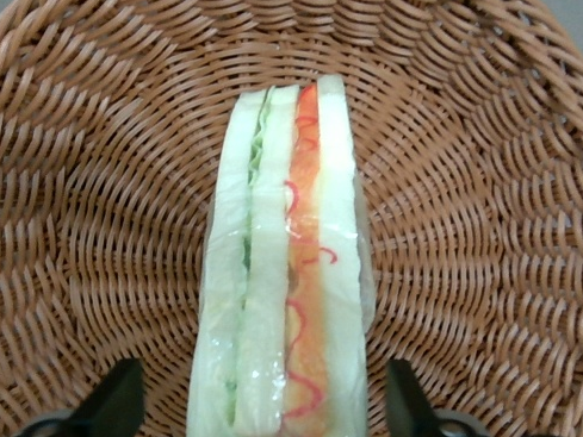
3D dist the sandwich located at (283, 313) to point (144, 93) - 14 centimetres
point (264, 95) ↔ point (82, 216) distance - 11 centimetres
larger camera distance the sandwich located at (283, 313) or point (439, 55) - Point (439, 55)
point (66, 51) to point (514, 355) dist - 24 centimetres
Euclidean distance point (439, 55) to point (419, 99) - 2 centimetres
